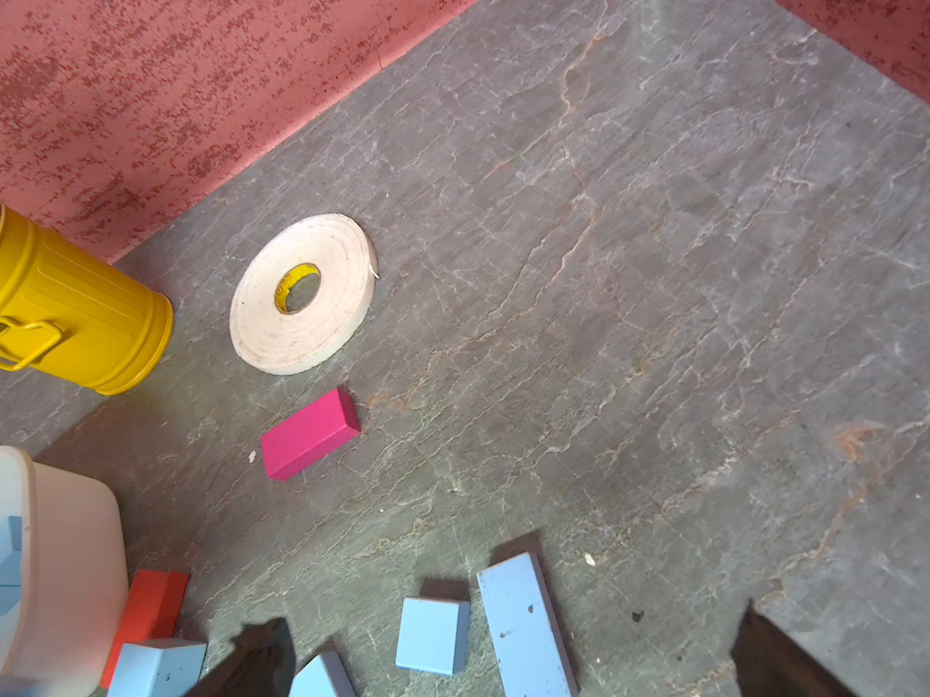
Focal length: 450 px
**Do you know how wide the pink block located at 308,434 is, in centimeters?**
Roughly 3.2 cm.

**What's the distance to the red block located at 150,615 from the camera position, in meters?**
Roughly 0.271 m.

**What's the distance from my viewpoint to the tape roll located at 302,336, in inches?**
Roughly 12.5 in.

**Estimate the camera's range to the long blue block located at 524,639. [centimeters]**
Roughly 20.3 cm.

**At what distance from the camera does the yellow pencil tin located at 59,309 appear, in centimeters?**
Roughly 31.0 cm.

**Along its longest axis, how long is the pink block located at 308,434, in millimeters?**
Roughly 65 mm.

